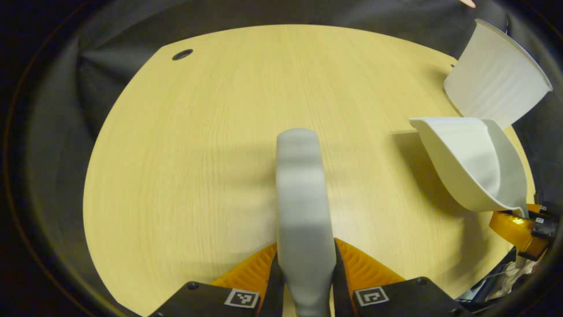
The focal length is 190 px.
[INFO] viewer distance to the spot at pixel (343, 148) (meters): 0.23
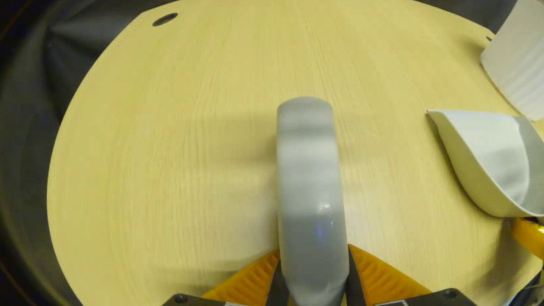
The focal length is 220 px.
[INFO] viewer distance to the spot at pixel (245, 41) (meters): 0.25
